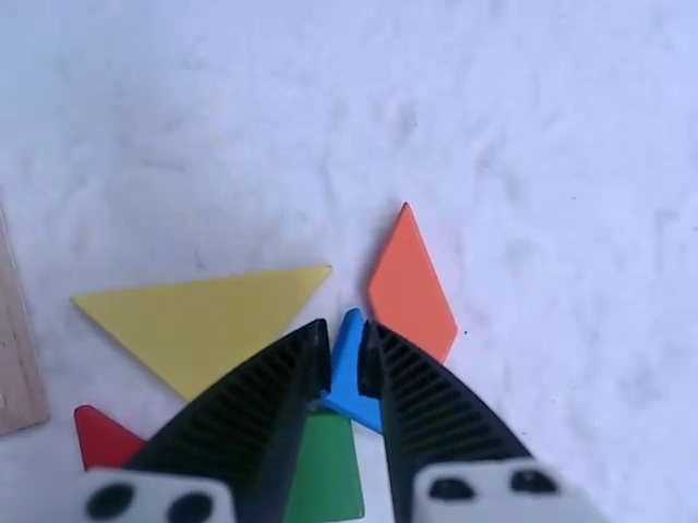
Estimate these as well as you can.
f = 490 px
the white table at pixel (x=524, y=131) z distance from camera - 18.3cm
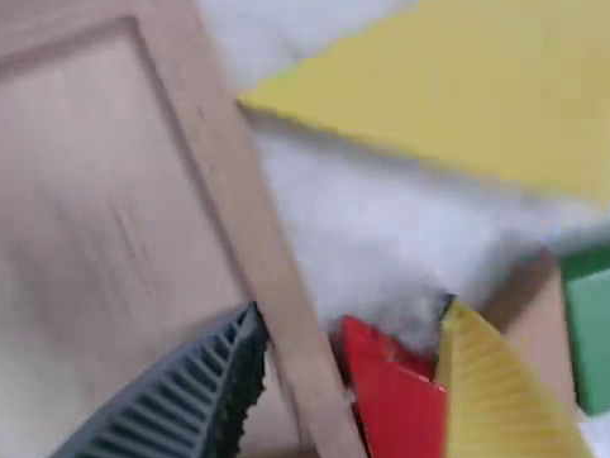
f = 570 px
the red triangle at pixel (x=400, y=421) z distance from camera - 11.5cm
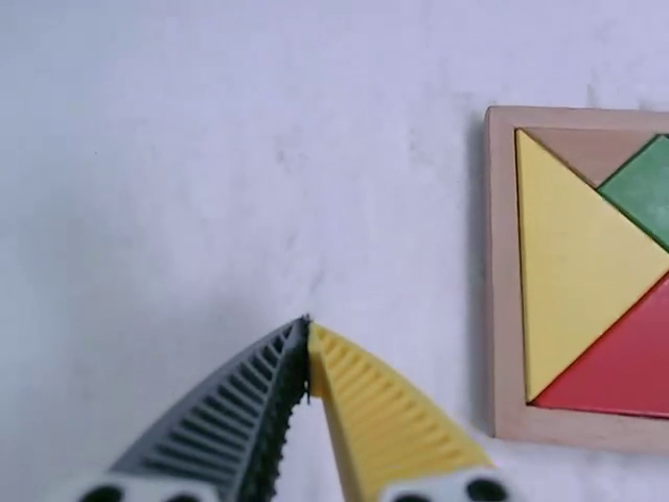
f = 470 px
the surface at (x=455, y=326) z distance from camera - 14.6cm
